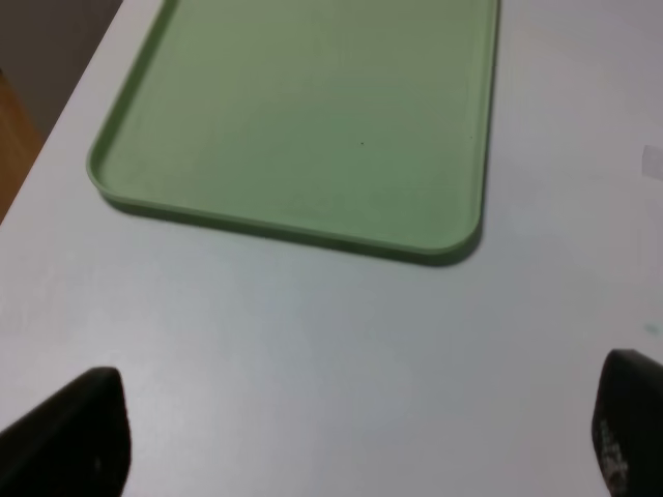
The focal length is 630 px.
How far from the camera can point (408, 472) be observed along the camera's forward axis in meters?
0.343

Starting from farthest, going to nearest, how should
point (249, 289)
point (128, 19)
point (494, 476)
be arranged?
1. point (128, 19)
2. point (249, 289)
3. point (494, 476)

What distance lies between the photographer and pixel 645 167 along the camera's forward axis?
457 mm

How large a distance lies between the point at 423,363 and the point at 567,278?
0.114m

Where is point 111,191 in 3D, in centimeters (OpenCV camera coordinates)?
(-14.9, -3.7, 43.1)

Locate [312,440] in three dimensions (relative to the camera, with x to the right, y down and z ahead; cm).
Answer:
(-1.0, 10.8, 35.0)

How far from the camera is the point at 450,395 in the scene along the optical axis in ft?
1.199

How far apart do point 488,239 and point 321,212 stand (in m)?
0.113

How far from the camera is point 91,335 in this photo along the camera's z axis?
1.243 ft

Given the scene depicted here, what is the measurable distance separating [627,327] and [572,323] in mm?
33

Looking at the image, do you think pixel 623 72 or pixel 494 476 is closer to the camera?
pixel 494 476

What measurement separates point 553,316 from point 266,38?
310 mm

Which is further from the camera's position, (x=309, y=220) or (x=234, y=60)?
(x=234, y=60)

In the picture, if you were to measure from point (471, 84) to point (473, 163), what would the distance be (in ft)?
0.261

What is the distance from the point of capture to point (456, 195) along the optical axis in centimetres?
43.6

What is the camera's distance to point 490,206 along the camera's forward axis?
43.6cm

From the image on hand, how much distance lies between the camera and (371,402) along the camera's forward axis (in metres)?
0.362

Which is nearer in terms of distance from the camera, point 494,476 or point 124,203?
point 494,476

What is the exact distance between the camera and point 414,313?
39.2 cm

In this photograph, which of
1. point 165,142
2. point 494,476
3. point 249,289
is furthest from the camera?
point 165,142

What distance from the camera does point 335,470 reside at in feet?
1.123

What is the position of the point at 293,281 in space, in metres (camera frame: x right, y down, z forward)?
(-0.024, 0.023, 0.402)

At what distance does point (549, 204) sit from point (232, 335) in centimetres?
23.3
